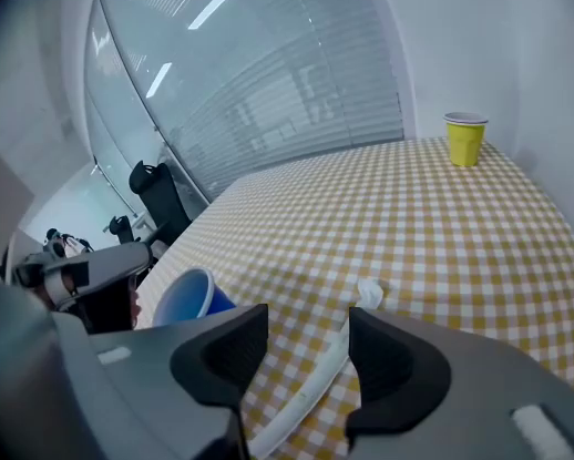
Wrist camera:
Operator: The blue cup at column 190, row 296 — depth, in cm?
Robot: 14 cm
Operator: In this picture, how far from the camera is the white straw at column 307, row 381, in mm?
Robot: 106 mm
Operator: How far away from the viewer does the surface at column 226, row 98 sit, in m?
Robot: 0.48 m
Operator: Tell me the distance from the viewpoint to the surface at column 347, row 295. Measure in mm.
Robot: 144 mm
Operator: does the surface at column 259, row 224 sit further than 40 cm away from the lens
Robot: no
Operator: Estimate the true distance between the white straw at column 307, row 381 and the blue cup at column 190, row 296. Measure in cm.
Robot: 12 cm
